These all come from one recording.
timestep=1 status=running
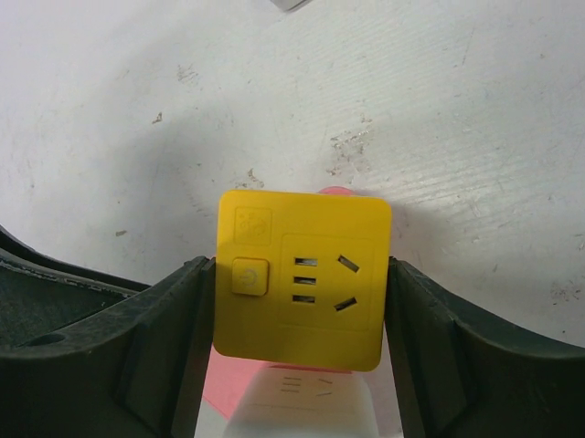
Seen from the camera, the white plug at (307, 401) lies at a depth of 16 cm.
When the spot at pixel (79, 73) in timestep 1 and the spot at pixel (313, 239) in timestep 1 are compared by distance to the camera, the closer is the spot at pixel (313, 239) in timestep 1.
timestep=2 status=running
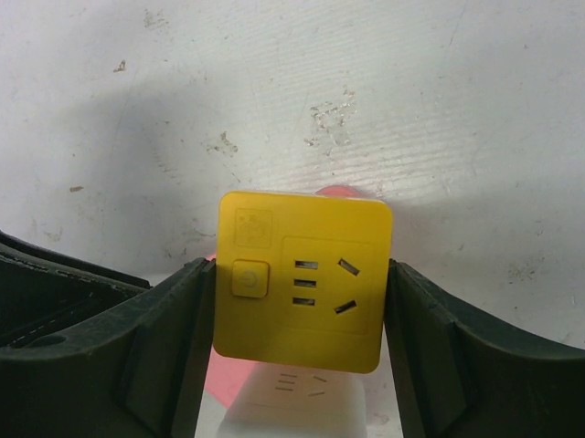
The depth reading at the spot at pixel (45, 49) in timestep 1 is 36 cm.
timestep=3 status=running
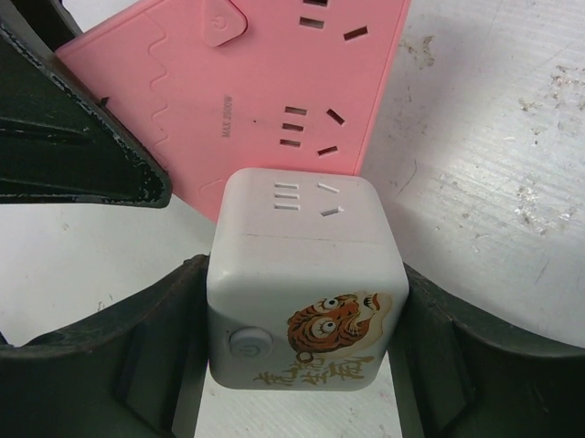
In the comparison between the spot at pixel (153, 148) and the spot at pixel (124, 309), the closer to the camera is the spot at pixel (124, 309).
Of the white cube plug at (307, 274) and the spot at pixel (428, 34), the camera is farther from the spot at pixel (428, 34).
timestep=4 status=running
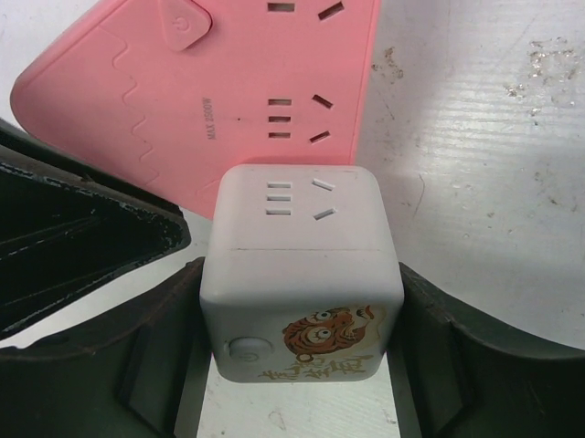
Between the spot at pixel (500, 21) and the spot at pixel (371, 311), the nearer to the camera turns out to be the spot at pixel (371, 311).
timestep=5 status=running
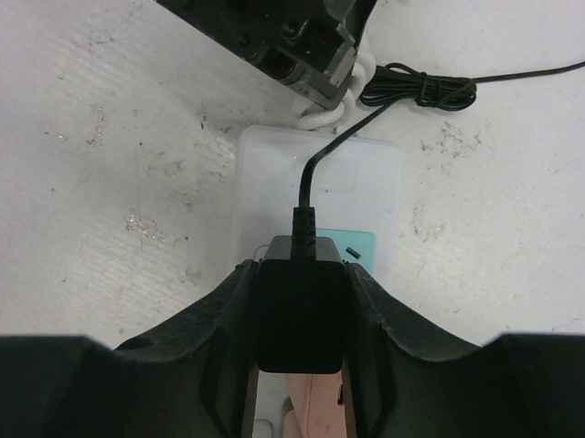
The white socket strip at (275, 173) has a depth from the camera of 18 cm.
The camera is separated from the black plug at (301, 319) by 12 cm.
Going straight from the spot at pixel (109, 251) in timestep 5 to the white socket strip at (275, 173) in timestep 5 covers 9 cm.
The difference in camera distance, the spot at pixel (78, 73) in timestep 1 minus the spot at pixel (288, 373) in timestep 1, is 16 cm.
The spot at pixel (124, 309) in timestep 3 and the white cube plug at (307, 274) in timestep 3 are 5 cm apart.
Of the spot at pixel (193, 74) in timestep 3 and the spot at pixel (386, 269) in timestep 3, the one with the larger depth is the spot at pixel (193, 74) in timestep 3.
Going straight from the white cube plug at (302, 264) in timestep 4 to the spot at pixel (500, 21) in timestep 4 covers 13 cm.
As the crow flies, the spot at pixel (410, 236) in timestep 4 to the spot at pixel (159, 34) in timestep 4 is 13 cm.
